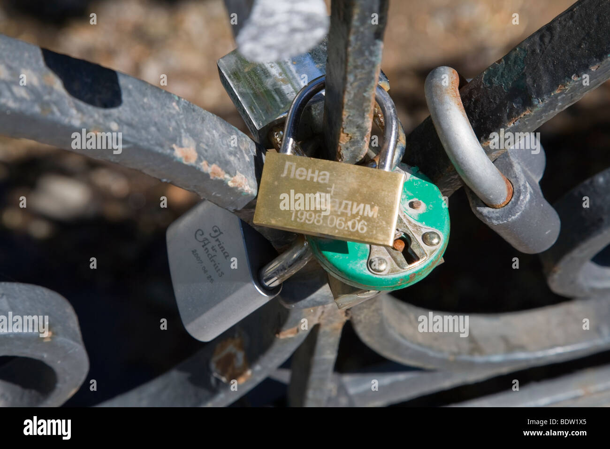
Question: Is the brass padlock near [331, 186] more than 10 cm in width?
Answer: No

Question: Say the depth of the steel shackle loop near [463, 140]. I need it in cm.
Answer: 31.6 cm

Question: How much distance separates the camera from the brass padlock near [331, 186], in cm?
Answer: 30.0 cm

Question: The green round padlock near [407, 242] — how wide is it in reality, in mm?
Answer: 47 mm

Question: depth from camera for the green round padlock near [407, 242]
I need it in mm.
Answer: 328 mm

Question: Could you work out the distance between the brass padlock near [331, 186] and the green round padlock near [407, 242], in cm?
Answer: 4.4 cm

